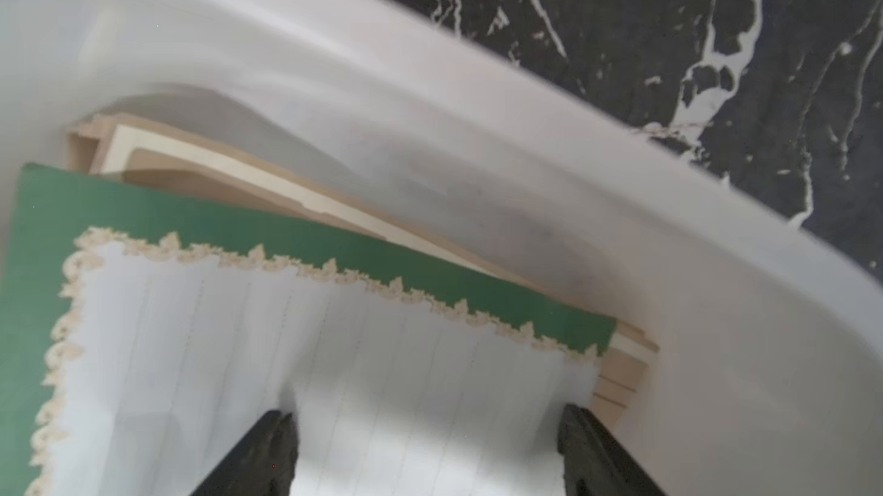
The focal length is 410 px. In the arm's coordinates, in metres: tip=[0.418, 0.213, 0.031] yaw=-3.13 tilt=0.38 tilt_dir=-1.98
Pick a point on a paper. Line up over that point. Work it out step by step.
Paper: pixel (217, 333)
Spot straight below the gripper: (432, 429)
Gap right in the image ≈ -0.046 m
Gap up in the image ≈ 0.025 m
Image right, in the arm's axes = (cos(yaw), sin(yaw)) = (cos(-3.13), sin(-3.13)) = (-1.000, -0.012)
Image up, in the arm's axes = (-sin(yaw), cos(yaw)) = (0.012, -1.000)
Move = gap right × image right + gap up × image up = -0.046 × (-1.000, -0.012) + 0.025 × (0.012, -1.000) = (0.046, -0.024) m
Target = tip + move = (0.418, 0.213) + (0.046, -0.024) = (0.464, 0.189) m
Distance to move = √(0.046² + (-0.024)²) = 0.052 m
Lined up before moving (within 0.02 m)? 0.052 ≥ 0.02, so no
